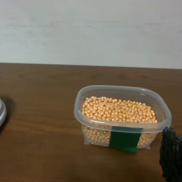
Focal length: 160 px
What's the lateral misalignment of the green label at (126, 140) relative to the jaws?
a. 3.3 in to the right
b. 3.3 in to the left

a.

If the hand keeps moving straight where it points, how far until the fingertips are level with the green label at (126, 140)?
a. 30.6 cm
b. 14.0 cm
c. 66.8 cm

b.

